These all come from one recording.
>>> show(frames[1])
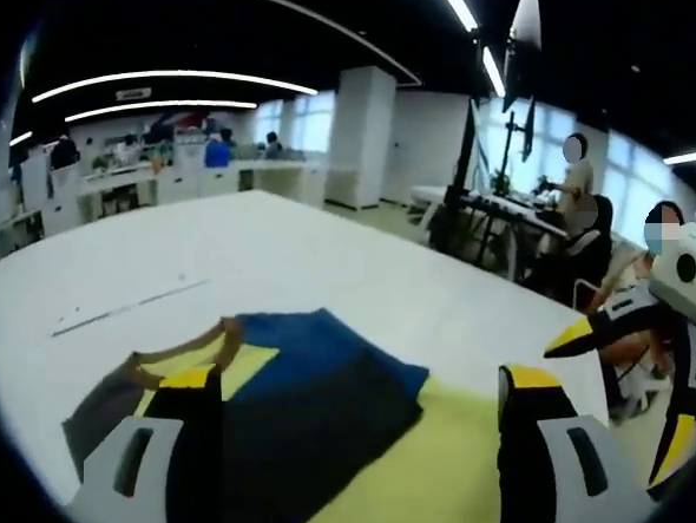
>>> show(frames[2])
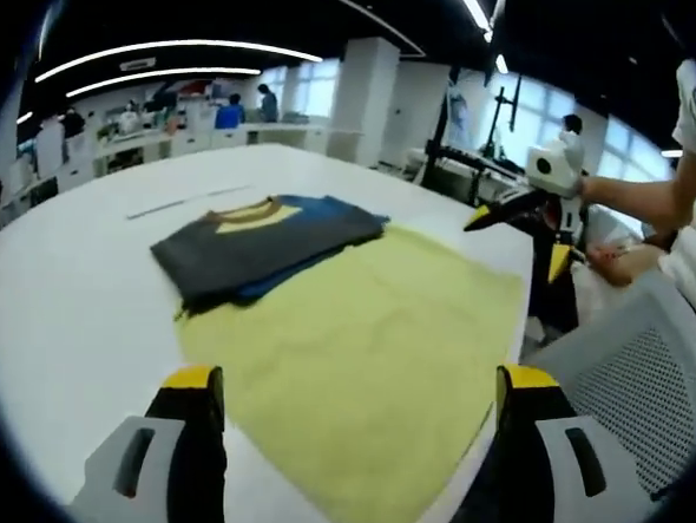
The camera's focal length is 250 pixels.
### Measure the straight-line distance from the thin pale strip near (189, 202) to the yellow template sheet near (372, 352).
42.5cm

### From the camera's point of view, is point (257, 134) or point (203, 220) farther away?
Point (257, 134)

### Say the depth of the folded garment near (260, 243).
30.3cm

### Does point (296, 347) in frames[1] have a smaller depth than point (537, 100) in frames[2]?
Yes

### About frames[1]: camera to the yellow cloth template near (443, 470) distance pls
12.7cm

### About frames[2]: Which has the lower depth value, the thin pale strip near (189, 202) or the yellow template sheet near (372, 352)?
The yellow template sheet

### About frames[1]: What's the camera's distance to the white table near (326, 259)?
44.7cm

